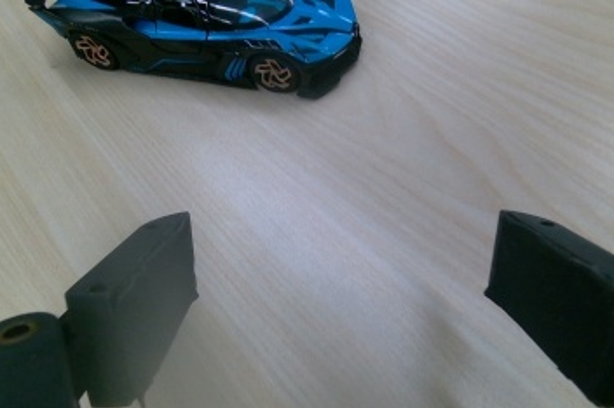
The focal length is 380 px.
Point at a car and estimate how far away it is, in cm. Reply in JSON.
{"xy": [276, 46], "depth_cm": 15.3}
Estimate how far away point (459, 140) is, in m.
0.159
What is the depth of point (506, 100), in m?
0.168
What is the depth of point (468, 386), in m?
0.115
